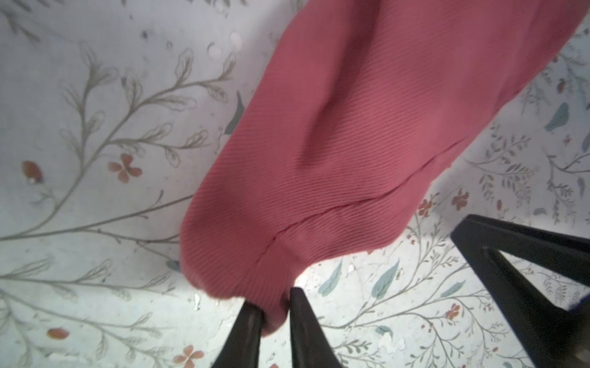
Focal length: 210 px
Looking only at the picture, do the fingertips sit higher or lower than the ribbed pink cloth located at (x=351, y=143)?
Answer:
Lower
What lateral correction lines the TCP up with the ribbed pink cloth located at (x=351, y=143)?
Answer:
Right 0.035 meters
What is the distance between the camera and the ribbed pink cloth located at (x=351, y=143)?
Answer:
0.095 meters
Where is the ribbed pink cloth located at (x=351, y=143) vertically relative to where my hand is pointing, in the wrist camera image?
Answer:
Up 0.060 meters
